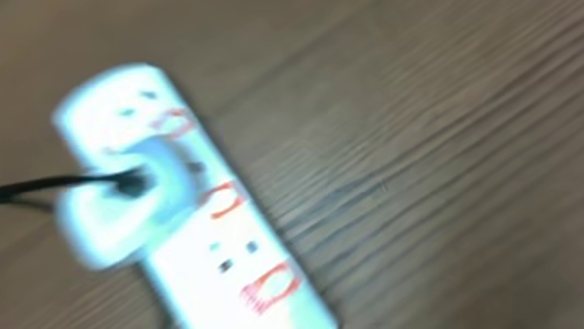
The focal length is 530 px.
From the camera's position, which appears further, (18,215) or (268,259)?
(18,215)

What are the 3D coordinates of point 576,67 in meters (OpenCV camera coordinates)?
(0.155, -0.053, 0.295)

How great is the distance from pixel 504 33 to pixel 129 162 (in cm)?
22.0

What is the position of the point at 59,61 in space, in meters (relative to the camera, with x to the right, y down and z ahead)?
(-0.158, -0.070, 0.353)

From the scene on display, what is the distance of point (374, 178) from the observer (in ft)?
1.00

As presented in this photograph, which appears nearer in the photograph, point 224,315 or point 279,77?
point 224,315

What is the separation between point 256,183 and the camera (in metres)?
0.32

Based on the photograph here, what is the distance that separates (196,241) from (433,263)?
129 mm

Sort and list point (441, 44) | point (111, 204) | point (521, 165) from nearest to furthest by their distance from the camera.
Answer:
point (111, 204) → point (521, 165) → point (441, 44)

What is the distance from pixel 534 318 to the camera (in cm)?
27.6

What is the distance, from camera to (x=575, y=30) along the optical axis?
0.30 m

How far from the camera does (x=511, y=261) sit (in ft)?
0.93

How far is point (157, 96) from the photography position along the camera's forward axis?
0.31m

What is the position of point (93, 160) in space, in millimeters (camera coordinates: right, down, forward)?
(-118, -2, 310)

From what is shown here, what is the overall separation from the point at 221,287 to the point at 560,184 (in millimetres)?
189

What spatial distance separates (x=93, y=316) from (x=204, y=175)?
115mm

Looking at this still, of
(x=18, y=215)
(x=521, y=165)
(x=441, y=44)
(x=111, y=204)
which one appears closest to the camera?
(x=111, y=204)

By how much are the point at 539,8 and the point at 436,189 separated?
0.12 metres

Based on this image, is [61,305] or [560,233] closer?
[560,233]

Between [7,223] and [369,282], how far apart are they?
234 mm

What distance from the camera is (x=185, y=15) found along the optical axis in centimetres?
34.4

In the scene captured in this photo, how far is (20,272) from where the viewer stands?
330mm

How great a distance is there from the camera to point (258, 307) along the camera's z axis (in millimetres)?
276
